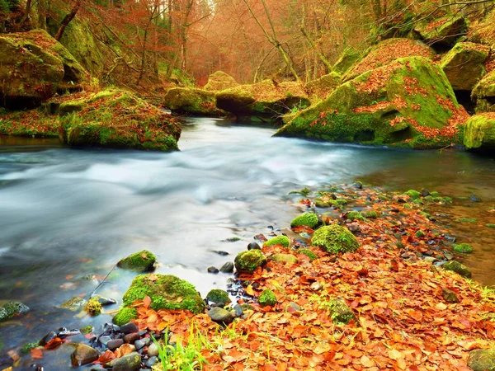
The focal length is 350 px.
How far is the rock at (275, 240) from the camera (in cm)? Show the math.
Edges: (264, 242), (290, 242)
Actual size ≈ 33.8 cm
Size in the image = 290 - 264 = 26 px
Distance = focal length × actual size / size in the image = 350 × 33.8 / 26 = 455.0 cm
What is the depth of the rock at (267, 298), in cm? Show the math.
Edges: (257, 300), (277, 300)
Actual size ≈ 18.5 cm
Size in the image = 277 - 257 = 20 px
Distance = focal length × actual size / size in the image = 350 × 18.5 / 20 = 323.8 cm
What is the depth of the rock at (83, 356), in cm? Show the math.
Edges: (71, 354), (99, 354)
Actual size ≈ 20.5 cm
Size in the image = 99 - 71 = 28 px
Distance = focal length × actual size / size in the image = 350 × 20.5 / 28 = 256.2 cm
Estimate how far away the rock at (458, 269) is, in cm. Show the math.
Edges: (442, 264), (471, 276)
Actual size ≈ 35.2 cm
Size in the image = √((471 - 442)² + (276 - 264)²) = 31 px
Distance = focal length × actual size / size in the image = 350 × 35.2 / 31 = 397.4 cm
